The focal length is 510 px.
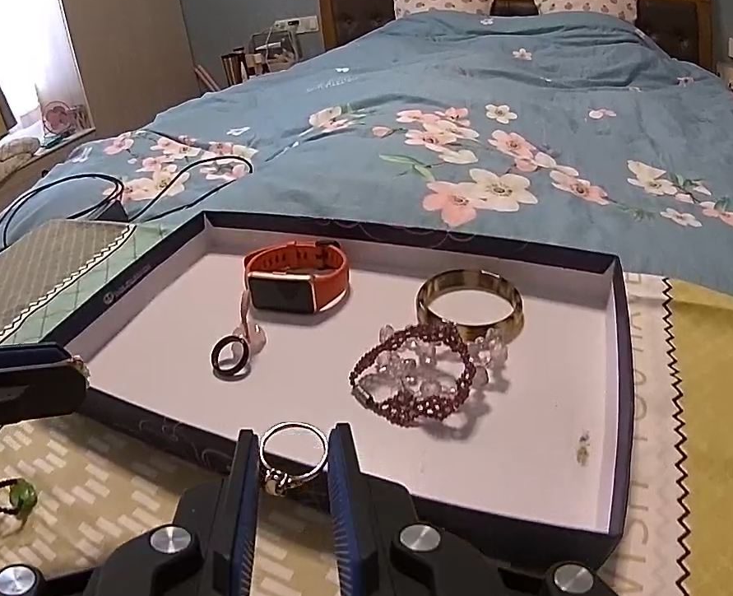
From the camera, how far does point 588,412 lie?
0.219 metres

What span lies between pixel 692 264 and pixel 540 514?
403 millimetres

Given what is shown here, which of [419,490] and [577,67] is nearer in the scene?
[419,490]

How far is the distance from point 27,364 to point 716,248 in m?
0.632

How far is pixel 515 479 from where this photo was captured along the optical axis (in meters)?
0.193

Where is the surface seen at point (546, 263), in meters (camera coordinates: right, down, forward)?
(0.109, -0.021, 0.291)

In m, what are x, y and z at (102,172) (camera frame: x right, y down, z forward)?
(-0.516, -0.258, 0.885)

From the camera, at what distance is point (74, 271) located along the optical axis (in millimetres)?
376

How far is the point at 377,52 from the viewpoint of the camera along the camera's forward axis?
158.4 centimetres

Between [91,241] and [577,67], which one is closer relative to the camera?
[91,241]

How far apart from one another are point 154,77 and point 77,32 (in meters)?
0.568

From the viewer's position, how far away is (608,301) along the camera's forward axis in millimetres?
278

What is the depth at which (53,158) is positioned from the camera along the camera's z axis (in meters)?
1.987

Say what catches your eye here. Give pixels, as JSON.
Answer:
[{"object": "silver ring", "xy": [292, 457]}]

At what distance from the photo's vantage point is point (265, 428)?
0.743 ft

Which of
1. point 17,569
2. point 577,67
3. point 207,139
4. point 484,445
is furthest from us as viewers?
point 577,67

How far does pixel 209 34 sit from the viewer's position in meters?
2.555

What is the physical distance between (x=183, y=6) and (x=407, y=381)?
305.5cm
